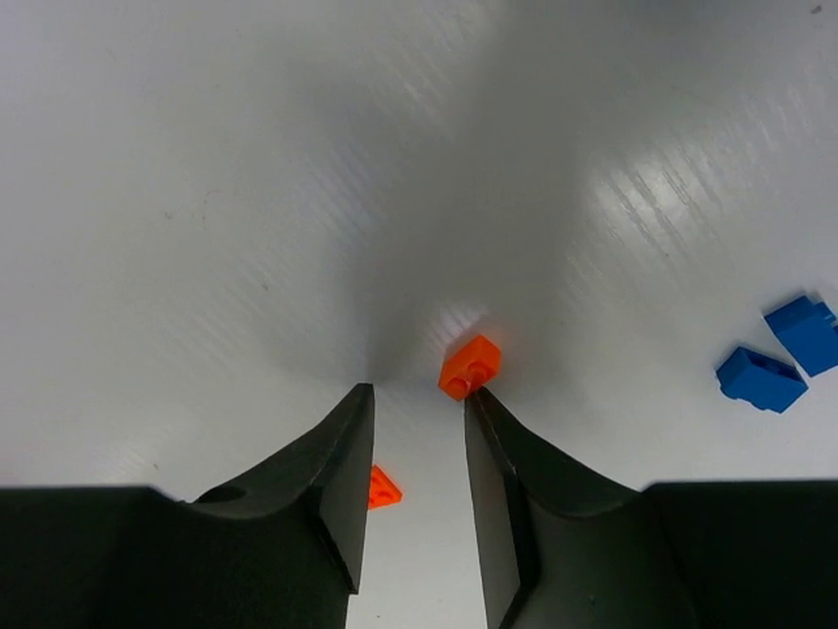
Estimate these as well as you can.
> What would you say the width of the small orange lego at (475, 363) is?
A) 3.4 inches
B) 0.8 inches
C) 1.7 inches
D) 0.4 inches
D
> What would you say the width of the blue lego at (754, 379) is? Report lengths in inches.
0.5 inches
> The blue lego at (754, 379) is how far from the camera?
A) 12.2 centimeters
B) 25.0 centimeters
A
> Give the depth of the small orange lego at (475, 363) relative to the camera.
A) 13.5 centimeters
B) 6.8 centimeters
A
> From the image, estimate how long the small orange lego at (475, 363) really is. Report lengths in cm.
1.9 centimeters
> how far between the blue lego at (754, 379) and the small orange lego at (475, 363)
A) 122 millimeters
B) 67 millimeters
B
